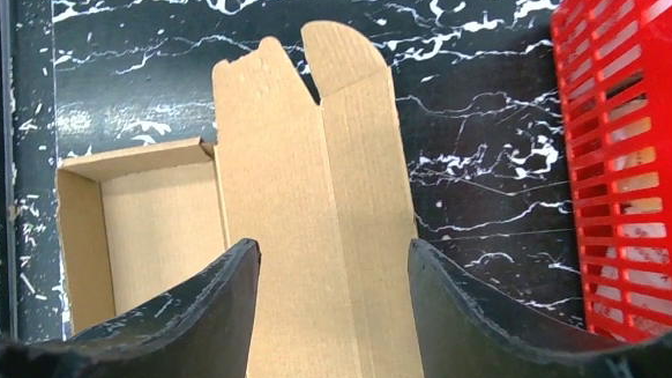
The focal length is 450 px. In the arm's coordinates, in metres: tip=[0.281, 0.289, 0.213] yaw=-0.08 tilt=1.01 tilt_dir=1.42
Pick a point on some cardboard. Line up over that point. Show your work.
Cardboard: at (304, 177)
Going straight down, the gripper lands at: (318, 253)
Error right in the picture ≈ -0.008 m
Error up in the picture ≈ 0.041 m
Picture right, in the arm's axes = (cos(yaw), sin(yaw)) = (cos(-0.08), sin(-0.08)) = (0.997, -0.080)
Picture up, in the arm's axes = (-sin(yaw), cos(yaw)) = (0.080, 0.997)
Move = error right * picture right + error up * picture up = -0.008 * (0.997, -0.080) + 0.041 * (0.080, 0.997) = (-0.005, 0.042) m
Goal = tip + move = (0.281, 0.289) + (-0.005, 0.042) = (0.276, 0.331) m
Distance to move = sqrt((-0.005)^2 + 0.042^2) = 0.042 m
Lined up before the move (within 0.02 m)? 0.042 >= 0.02, so no
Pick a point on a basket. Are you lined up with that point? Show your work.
Basket: at (629, 23)
Going straight down, the gripper lands at: (318, 253)
Error right in the picture ≈ 0.192 m
Error up in the picture ≈ 0.138 m
Picture right, in the arm's axes = (cos(yaw), sin(yaw)) = (cos(-0.08), sin(-0.08)) = (0.997, -0.080)
Picture up, in the arm's axes = (-sin(yaw), cos(yaw)) = (0.080, 0.997)
Move = error right * picture right + error up * picture up = 0.192 * (0.997, -0.080) + 0.138 * (0.080, 0.997) = (0.202, 0.122) m
Goal = tip + move = (0.281, 0.289) + (0.202, 0.122) = (0.483, 0.411) m
Distance to move = sqrt(0.202^2 + 0.122^2) = 0.236 m
Lined up (within 0.02 m)? 0.236 >= 0.02, so no
